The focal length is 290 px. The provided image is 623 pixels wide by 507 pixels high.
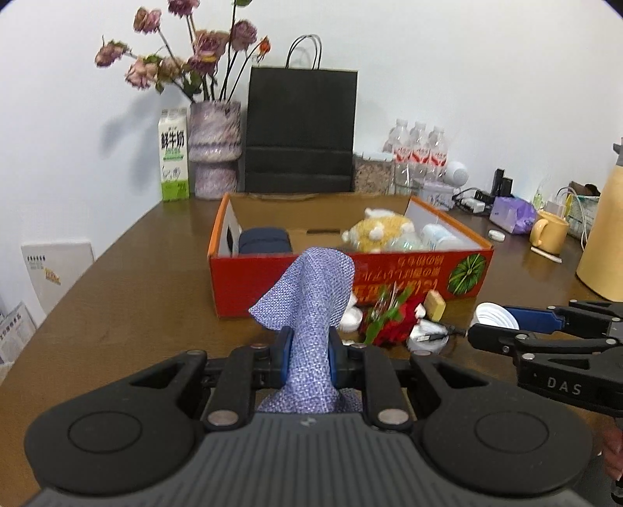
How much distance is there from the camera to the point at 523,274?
41.3 centimetres

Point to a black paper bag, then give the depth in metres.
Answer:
(302, 129), 0.636 metres

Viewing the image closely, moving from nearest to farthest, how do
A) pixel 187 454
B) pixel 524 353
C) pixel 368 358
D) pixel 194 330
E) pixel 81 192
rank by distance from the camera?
pixel 187 454
pixel 368 358
pixel 524 353
pixel 194 330
pixel 81 192

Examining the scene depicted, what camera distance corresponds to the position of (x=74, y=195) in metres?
0.721

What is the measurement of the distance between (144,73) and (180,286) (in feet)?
1.505

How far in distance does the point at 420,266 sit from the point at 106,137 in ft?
2.963

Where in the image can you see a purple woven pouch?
(315, 296)

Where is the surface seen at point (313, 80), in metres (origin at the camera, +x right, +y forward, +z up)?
(0.010, 0.588, 0.421)

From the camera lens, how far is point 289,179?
0.681 m

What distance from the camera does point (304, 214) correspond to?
49.0cm

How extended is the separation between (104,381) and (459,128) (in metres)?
1.012

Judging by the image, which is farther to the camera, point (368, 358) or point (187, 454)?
point (368, 358)

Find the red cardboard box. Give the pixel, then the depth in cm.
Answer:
(409,273), 29.7 cm

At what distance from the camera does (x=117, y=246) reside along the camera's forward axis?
0.425 meters

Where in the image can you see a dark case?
(265,242)

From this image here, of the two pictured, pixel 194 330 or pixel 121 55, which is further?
pixel 121 55

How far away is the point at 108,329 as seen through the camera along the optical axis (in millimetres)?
250

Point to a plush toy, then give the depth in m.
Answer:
(380, 230), 0.396 m

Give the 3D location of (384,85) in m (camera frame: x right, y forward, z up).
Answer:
(0.213, 0.694, 0.492)

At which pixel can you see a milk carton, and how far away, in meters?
[174,154], 0.636 meters

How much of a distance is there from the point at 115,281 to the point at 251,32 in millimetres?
541

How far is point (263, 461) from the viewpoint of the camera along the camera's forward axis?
1.80 inches

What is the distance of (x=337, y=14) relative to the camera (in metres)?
0.583
